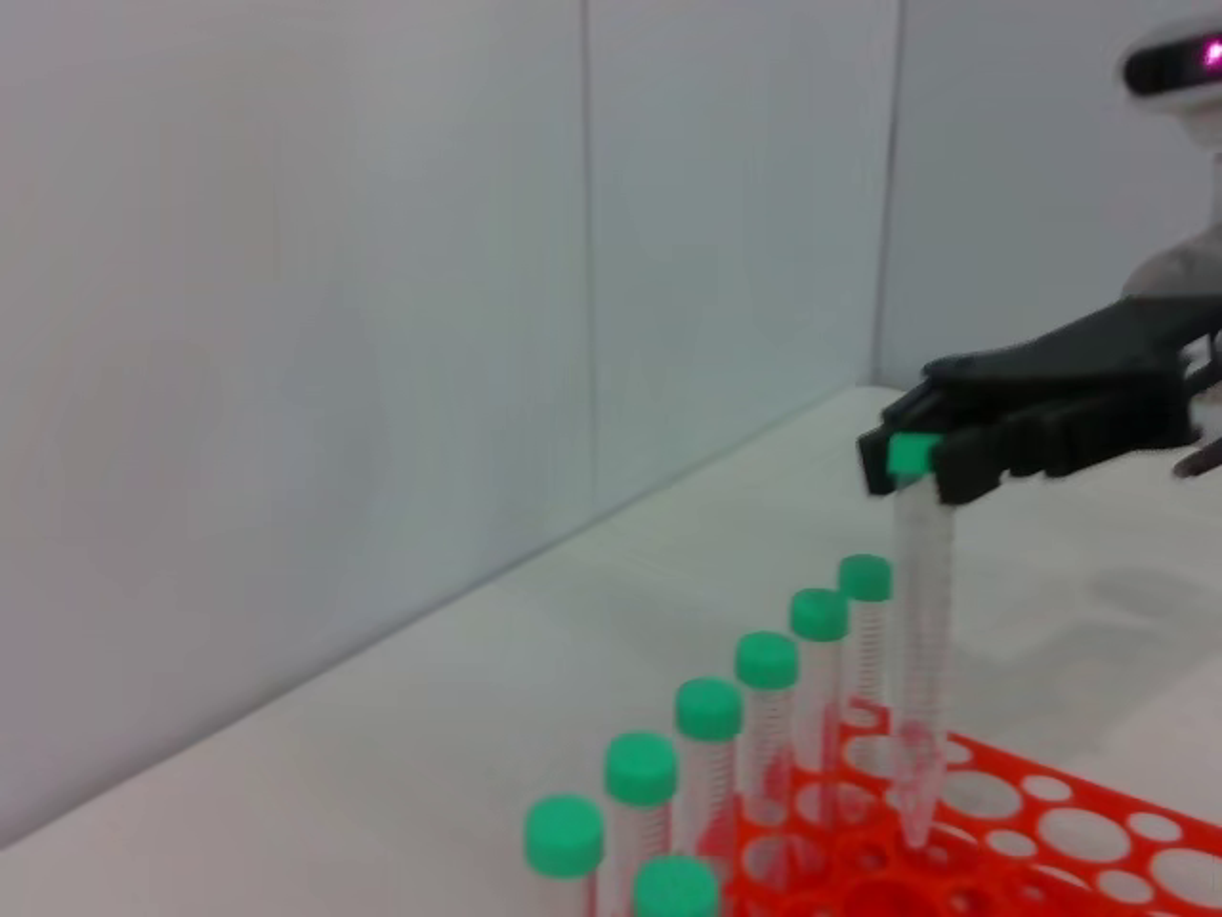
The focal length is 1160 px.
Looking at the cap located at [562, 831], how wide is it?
2.0 centimeters
